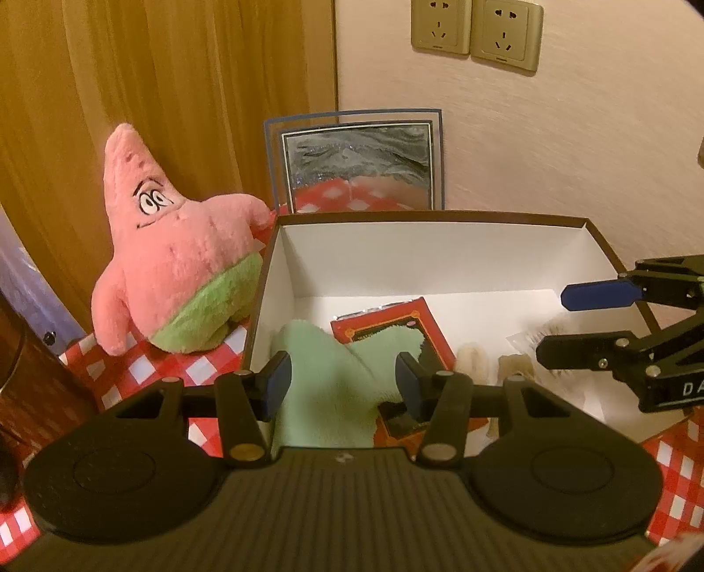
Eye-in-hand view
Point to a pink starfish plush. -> 177,269
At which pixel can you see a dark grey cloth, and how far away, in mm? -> I don't see any dark grey cloth in this image.
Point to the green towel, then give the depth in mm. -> 335,378, 251 mm
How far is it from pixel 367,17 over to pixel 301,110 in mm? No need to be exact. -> I'd say 179 mm.
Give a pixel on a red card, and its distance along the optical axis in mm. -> 396,321, 349 mm
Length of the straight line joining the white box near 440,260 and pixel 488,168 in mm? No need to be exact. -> Estimated: 164 mm.
